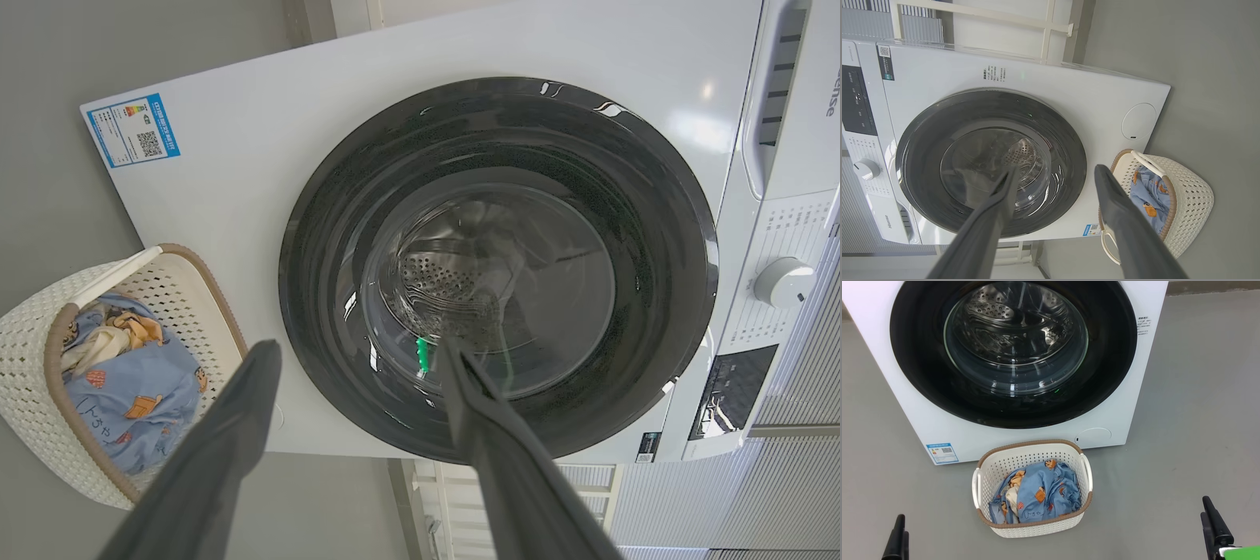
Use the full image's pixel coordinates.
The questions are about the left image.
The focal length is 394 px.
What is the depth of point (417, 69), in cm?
35.3
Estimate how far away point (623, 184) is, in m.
0.354
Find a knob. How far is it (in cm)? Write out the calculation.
Position in the image: (784, 282)
Opposite edges: (771, 305), (796, 259)
Apparent span = √((796 − 771)² + (305 − 259)²) = 52 px
Actual span ≈ 5.3 cm
Depth = focal length × actual span / apparent span = 394 × 5.3 / 52 = 40.2 cm
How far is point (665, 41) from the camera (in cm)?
31.3
